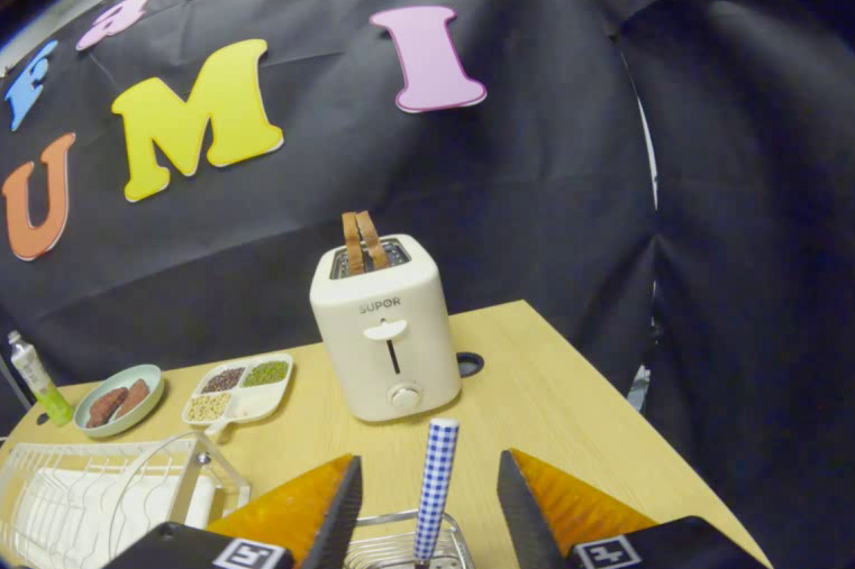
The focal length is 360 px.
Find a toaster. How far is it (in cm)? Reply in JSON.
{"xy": [379, 309], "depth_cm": 32.4}
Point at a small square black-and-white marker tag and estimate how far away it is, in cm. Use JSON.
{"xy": [608, 552], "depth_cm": 5.9}
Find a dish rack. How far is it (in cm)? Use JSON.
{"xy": [379, 556], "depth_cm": 20.5}
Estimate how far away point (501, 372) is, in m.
0.44
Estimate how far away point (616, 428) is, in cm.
30.3
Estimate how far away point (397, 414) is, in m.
0.37
